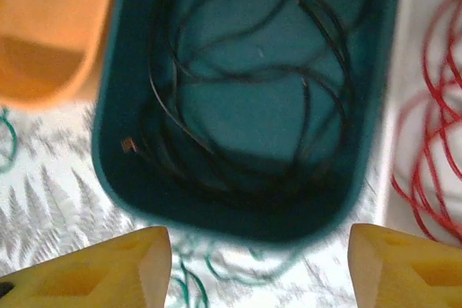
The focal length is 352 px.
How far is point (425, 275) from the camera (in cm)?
7.1
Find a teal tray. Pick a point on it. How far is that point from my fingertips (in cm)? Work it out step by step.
Where the fingertips would meet: at (260, 242), depth ≈ 9.3 cm
Teal tray: at (234, 200), depth ≈ 24.7 cm
Forward = object depth - fingertip depth = 24.7 - 9.3 = 15.4 cm
Right of the fingertips ≈ -1.6 cm
Down from the fingertips ≈ 2.8 cm
Total distance = √(forward² + right² + down²) = √(15.4² + (-1.6)² + 2.8²) = 15.7 cm
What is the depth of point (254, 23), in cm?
26.1
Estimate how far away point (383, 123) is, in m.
0.18
